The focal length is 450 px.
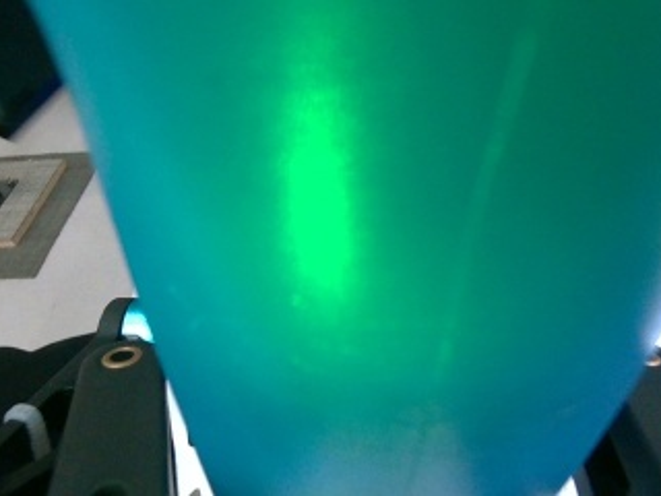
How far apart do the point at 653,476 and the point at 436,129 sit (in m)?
0.061

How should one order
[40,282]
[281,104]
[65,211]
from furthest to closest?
[65,211] → [40,282] → [281,104]

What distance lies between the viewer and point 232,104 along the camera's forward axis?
0.130 feet

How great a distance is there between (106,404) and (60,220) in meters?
1.527

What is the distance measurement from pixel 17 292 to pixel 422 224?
1.384 metres

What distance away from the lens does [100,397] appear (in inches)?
2.61

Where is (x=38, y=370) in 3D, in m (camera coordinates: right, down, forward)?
(-0.218, 0.092, 0.320)

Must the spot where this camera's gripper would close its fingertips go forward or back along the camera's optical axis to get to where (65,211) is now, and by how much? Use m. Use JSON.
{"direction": "forward", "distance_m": 1.269}

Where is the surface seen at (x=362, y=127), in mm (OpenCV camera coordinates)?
(3, -11, 40)

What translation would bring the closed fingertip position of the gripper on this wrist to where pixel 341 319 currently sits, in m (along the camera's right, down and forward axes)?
(-0.001, 0.002, -0.063)

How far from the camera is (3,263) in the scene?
1.209 metres

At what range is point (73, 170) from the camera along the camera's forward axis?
153.6cm

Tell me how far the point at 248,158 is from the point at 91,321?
1198mm

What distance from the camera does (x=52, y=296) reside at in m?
1.130

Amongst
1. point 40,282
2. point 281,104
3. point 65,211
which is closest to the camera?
point 281,104

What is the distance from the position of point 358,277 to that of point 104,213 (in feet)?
4.977

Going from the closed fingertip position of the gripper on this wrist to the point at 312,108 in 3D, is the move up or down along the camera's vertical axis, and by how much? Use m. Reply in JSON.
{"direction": "up", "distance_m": 0.019}

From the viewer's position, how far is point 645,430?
6.9 centimetres

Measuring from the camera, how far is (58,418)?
0.252ft

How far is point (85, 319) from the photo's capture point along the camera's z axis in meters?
1.075

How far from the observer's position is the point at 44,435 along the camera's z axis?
0.073m

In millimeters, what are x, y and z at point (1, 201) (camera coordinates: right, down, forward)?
(-1071, -152, 1386)

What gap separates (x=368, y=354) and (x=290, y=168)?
24 millimetres

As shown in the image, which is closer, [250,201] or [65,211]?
[250,201]

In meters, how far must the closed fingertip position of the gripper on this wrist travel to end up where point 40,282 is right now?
1.319

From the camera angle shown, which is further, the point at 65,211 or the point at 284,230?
the point at 65,211

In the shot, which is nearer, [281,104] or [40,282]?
[281,104]
